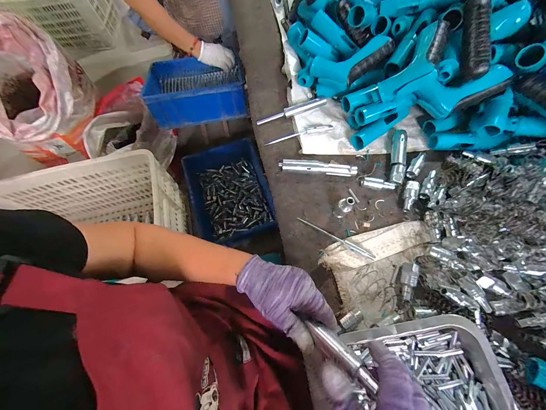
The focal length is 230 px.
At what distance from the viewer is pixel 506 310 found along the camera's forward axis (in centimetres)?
30.9

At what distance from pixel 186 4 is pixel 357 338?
1153 millimetres

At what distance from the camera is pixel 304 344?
0.251 metres

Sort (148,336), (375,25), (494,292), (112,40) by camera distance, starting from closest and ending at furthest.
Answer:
(148,336) → (494,292) → (375,25) → (112,40)

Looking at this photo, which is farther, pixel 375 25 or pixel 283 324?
pixel 375 25

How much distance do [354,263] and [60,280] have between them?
337 millimetres

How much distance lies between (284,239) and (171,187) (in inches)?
26.07

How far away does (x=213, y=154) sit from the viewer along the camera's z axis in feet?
3.218

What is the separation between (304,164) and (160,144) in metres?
0.763

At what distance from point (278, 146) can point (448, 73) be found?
28.6cm

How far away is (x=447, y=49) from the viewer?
1.155 ft

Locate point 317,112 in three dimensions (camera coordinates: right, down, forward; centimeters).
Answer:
(8.5, -17.9, 44.6)

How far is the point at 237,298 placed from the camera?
478mm

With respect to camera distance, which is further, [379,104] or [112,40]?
[112,40]

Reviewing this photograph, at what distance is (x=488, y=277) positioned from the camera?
32.1 cm

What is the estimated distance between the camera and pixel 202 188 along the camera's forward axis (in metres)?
1.010

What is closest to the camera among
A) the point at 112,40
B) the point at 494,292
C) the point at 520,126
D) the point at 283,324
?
the point at 283,324

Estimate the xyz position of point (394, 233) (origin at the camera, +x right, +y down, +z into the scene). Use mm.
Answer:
(190, 44, 362)

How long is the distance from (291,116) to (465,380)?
453 mm

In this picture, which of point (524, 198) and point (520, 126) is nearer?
point (524, 198)

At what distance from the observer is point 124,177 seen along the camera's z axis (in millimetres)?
853

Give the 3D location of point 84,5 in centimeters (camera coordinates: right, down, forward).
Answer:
(-99.2, -104.9, 121.8)

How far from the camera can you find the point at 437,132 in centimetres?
40.4
